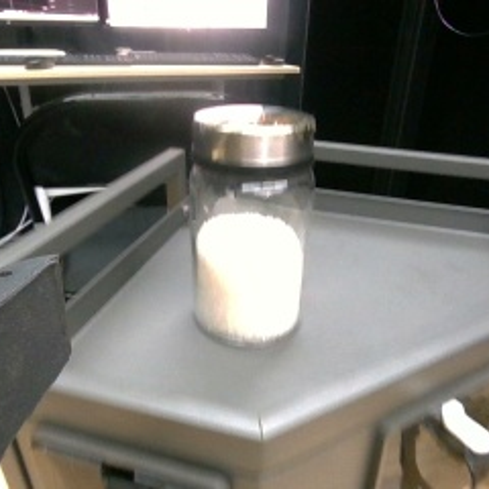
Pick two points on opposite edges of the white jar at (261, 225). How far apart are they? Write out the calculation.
Physical size ≈ 5.4 cm
Edges: (192, 225), (308, 225)
Size in pixels = 308 - 192 = 116 px
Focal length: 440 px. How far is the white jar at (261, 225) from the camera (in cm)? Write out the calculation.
Distance = focal length * physical size / size in pixels = 440 * 5.4 / 116 = 20.5 cm
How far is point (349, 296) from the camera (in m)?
0.255
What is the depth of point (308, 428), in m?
0.145
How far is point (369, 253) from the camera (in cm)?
30.0
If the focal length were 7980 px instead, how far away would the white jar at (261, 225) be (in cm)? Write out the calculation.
Distance = focal length * physical size / size in pixels = 7980 * 5.4 / 116 = 371.5 cm
